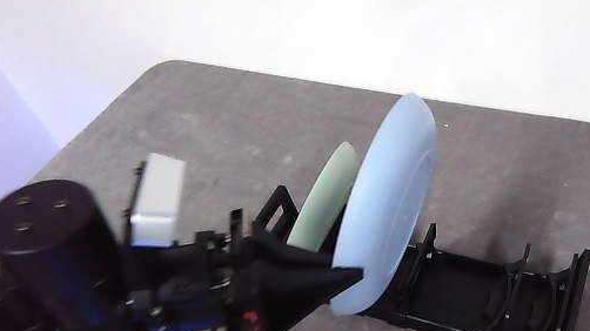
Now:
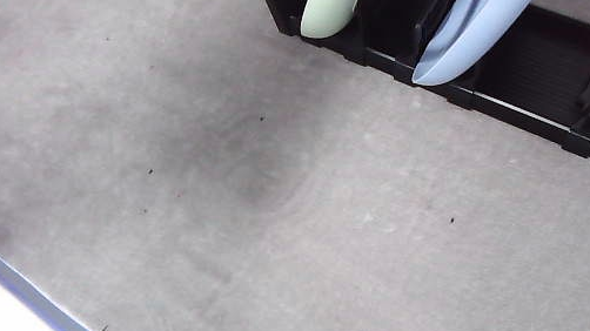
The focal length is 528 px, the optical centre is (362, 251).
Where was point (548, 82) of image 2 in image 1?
[459, 303]
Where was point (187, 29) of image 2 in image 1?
hidden
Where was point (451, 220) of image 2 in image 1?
out of view
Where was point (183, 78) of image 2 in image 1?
hidden
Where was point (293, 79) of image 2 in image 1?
hidden
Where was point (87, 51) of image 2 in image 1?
hidden
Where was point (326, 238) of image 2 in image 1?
out of view
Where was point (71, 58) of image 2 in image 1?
hidden
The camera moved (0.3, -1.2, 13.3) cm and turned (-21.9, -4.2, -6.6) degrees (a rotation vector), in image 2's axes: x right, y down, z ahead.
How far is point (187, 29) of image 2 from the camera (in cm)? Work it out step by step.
Same point in image 1: hidden, so can't triangulate
Depth ≈ 58.0 cm
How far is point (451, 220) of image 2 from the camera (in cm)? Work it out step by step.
Same point in image 1: out of view, so can't triangulate
Depth ≈ 46.9 cm
